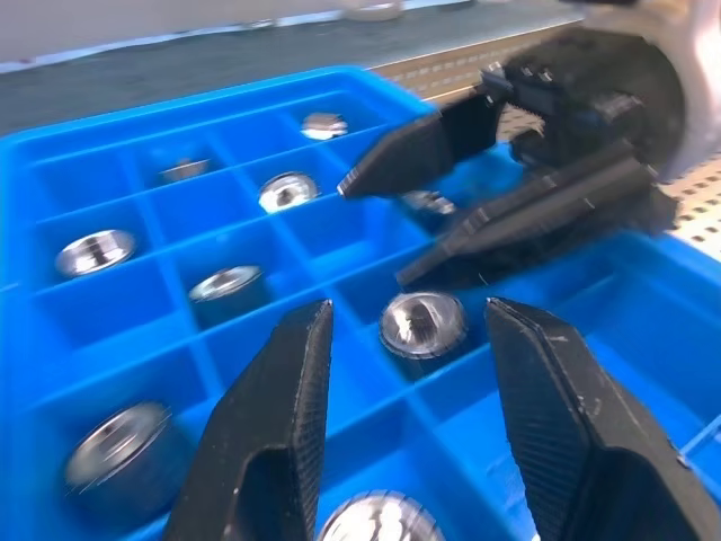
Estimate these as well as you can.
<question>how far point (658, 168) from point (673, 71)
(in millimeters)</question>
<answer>That's roughly 29 millimetres.</answer>
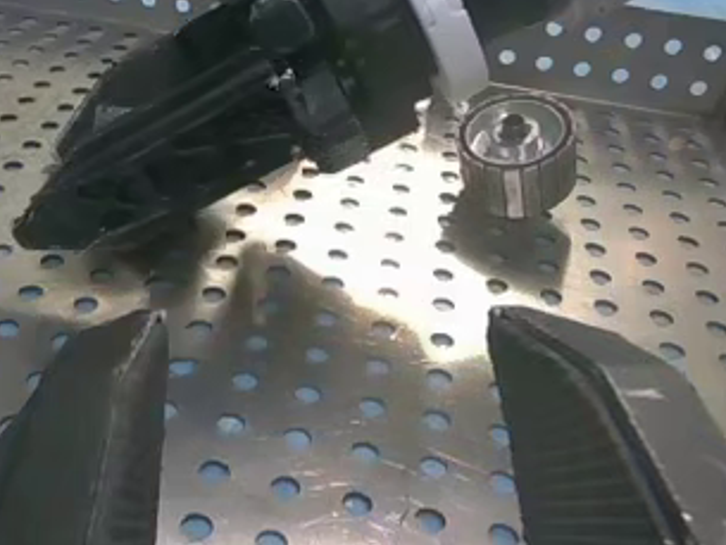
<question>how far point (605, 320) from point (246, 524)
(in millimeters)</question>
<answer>That's roughly 121 millimetres.</answer>
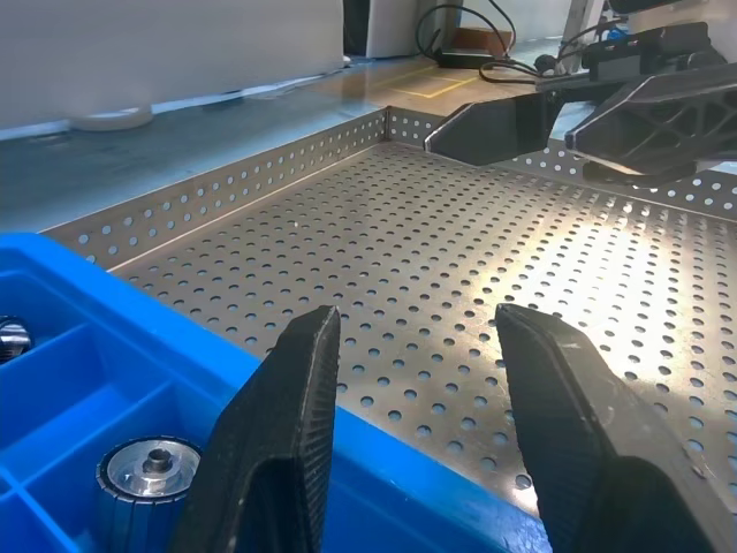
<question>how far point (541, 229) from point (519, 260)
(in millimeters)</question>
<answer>That's roughly 60 millimetres.</answer>
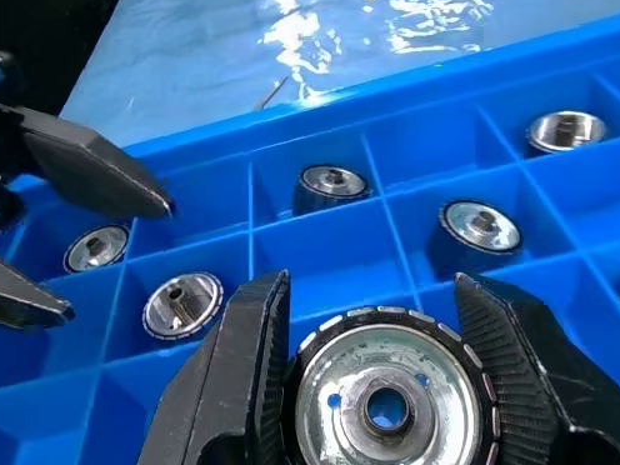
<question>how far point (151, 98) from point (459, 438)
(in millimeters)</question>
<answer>That's roughly 405 millimetres.</answer>
